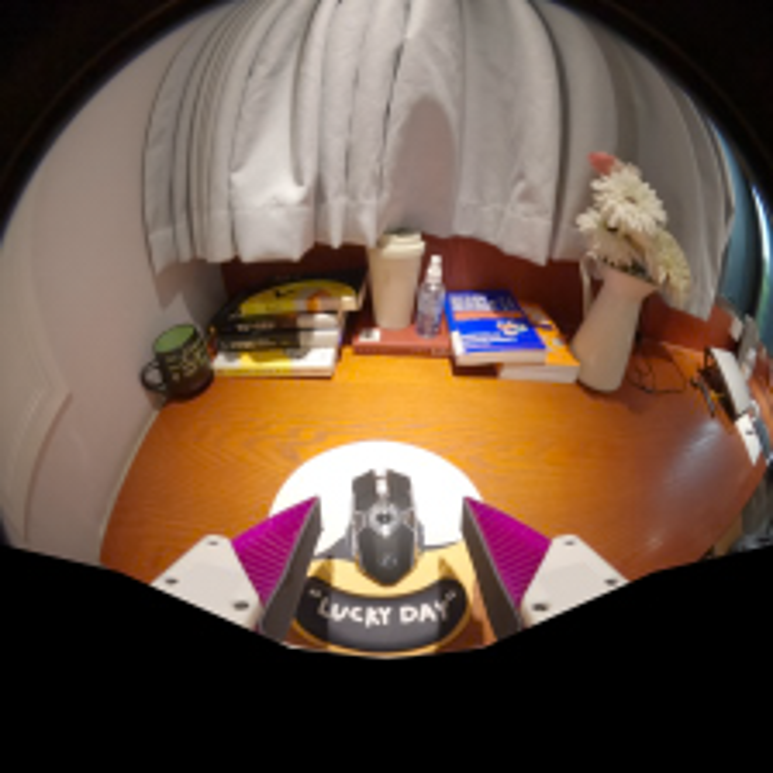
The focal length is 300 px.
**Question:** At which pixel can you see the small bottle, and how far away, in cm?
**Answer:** [433, 298], 45.3 cm

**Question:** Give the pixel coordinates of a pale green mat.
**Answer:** I don't see any pale green mat in this image.

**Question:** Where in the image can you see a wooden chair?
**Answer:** I don't see the wooden chair anywhere in the frame.

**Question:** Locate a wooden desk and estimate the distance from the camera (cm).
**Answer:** [208, 450], 35.1 cm

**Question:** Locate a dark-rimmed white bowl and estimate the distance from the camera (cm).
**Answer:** This photo doesn't show any dark-rimmed white bowl.

